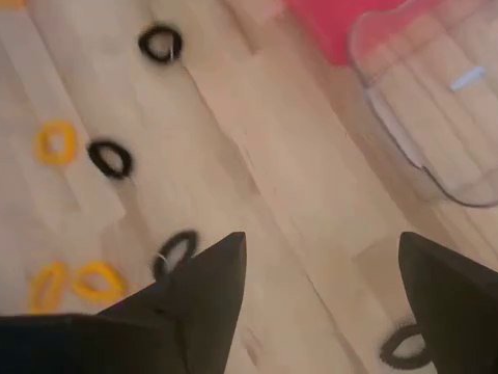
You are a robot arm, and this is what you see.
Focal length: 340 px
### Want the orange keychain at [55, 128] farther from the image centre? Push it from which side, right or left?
Right.

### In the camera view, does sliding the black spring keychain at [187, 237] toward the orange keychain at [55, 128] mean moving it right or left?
Left.

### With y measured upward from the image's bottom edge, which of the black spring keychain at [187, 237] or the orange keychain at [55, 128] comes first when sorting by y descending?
The orange keychain.

